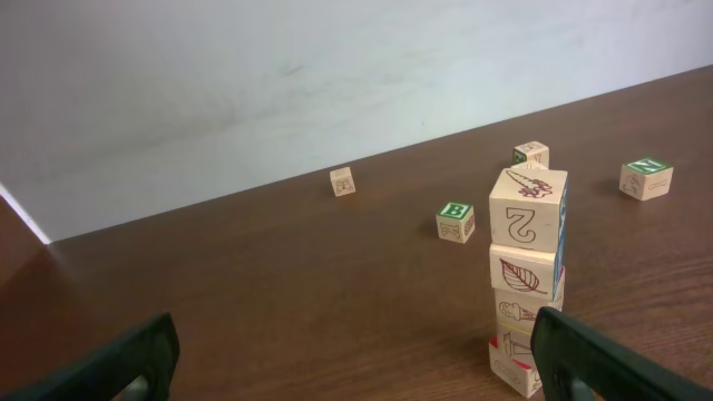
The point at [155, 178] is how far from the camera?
Somewhere near 61cm.
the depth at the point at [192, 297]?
That's 41cm.
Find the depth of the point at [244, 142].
That's 60cm.
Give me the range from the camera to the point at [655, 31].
Its depth is about 58cm.
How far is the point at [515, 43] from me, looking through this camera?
57cm.
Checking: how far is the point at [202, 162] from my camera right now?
The point at [202, 162] sits about 61cm away.
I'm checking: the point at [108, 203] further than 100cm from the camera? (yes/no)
No.
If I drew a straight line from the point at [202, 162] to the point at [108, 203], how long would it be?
Looks like 19cm.
